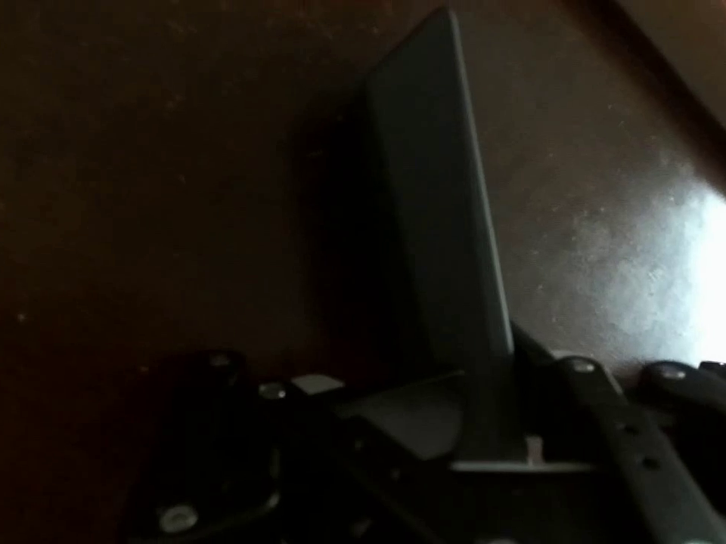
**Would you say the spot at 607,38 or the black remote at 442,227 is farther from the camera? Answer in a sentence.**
Between the spot at 607,38 and the black remote at 442,227, the object deeper in the scene is the spot at 607,38.

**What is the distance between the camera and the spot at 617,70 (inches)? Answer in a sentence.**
The depth of the spot at 617,70 is 9.9 inches.

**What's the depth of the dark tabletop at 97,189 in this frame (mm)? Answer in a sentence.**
The camera sees the dark tabletop at 97,189 at a depth of 132 millimeters.

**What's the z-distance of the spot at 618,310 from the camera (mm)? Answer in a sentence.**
The camera sees the spot at 618,310 at a depth of 234 millimeters.

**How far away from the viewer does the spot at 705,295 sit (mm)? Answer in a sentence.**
From the lens, the spot at 705,295 is about 271 millimeters away.

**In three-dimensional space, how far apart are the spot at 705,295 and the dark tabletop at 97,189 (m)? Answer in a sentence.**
The direct distance between the spot at 705,295 and the dark tabletop at 97,189 works out to 0.270 meters.

